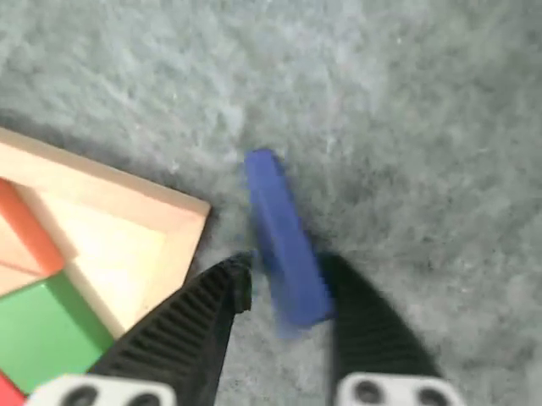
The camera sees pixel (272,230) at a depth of 11.0 cm.
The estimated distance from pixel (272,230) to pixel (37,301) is 8.0 cm.
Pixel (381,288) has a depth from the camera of 13.7 cm.
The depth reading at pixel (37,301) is 12.4 cm.
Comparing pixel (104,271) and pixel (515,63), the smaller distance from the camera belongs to pixel (515,63).
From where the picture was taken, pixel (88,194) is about 11.1 cm away.
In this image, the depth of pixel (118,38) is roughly 10.7 cm.
